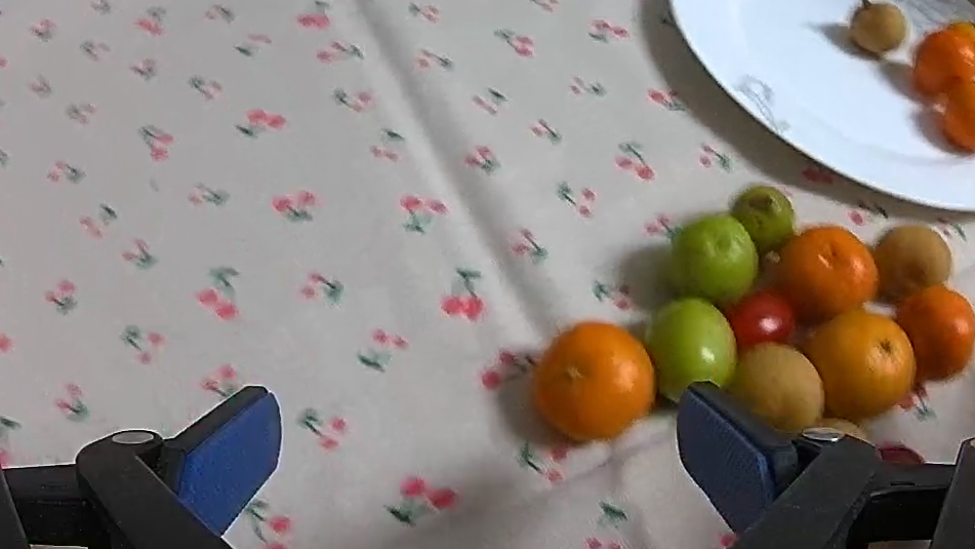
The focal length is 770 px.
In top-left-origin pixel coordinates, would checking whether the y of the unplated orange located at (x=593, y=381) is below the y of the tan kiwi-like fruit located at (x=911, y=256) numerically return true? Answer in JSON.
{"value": "no"}
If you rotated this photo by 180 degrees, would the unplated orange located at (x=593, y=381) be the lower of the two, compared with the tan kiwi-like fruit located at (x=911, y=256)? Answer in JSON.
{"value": "no"}
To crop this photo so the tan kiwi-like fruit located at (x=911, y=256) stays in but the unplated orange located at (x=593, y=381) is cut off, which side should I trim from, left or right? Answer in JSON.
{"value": "left"}
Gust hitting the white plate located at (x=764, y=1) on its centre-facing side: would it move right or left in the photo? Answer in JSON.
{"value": "right"}
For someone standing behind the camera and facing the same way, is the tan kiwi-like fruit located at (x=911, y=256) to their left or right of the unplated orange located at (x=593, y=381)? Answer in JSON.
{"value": "right"}
